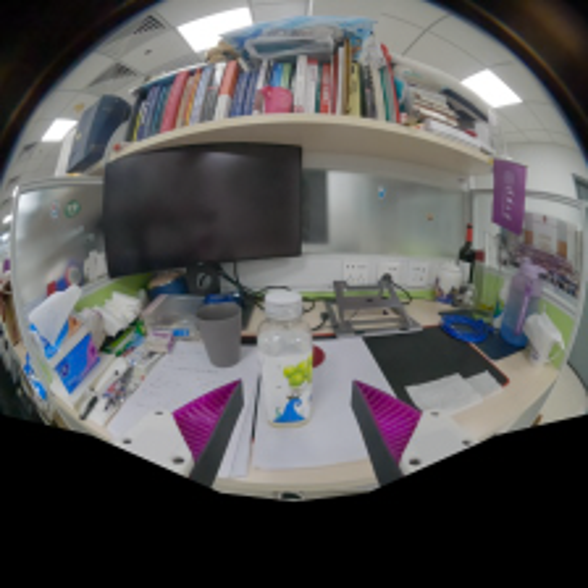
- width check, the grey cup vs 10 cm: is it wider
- No.
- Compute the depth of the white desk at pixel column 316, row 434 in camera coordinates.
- About 26.0 cm.
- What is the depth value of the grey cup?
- About 36.2 cm.
